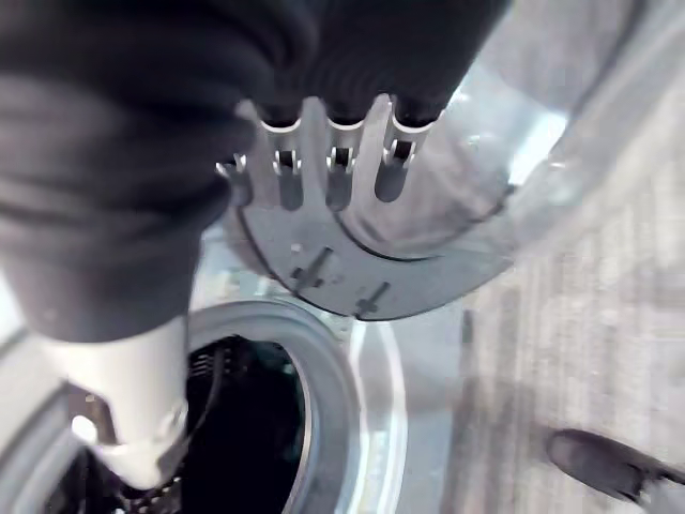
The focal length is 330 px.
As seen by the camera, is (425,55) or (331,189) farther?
(331,189)

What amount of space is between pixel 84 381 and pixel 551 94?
0.284 m

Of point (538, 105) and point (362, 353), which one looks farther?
point (362, 353)

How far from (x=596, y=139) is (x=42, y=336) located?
372 mm

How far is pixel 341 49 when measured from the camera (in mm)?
72

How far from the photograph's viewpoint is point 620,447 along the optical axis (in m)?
0.508

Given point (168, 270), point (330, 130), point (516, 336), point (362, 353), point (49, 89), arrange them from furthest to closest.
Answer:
point (516, 336) → point (362, 353) → point (330, 130) → point (168, 270) → point (49, 89)

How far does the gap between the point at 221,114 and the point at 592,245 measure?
2.479ft

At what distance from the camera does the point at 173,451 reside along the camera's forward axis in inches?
4.43

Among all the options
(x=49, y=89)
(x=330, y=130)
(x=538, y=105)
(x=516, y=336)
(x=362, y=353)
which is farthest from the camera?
(x=516, y=336)

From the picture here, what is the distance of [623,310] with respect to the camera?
0.566 metres

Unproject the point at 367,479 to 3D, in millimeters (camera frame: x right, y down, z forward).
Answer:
(46, 286, 474)

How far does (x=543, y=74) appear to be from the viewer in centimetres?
21.1

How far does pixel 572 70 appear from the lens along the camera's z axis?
0.213 meters

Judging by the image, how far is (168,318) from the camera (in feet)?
0.274

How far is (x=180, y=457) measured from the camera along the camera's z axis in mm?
119

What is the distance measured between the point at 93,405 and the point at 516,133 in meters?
0.268

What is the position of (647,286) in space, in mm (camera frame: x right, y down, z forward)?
(508, 17, 546)

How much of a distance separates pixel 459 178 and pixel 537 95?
0.067m

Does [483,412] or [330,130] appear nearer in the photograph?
[330,130]

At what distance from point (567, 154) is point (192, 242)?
310 mm

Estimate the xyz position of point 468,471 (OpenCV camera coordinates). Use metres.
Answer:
(0.276, 0.405, 0.696)

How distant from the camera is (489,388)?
70.9 cm
